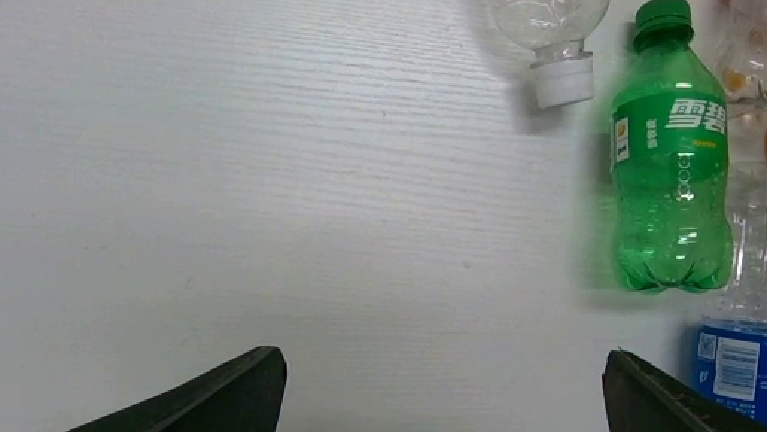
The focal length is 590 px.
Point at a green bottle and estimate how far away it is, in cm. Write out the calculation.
Pixel: (670, 119)
Edges: (613, 147), (727, 143)
Size in pixels = √((727 - 613)² + (147 - 143)²) = 114 px
Physical size ≈ 5.7 cm
Distance from the camera = focal length × physical size / size in pixels = 590 × 5.7 / 114 = 29.5 cm
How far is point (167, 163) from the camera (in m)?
0.292
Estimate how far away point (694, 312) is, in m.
0.365
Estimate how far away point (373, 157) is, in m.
0.314
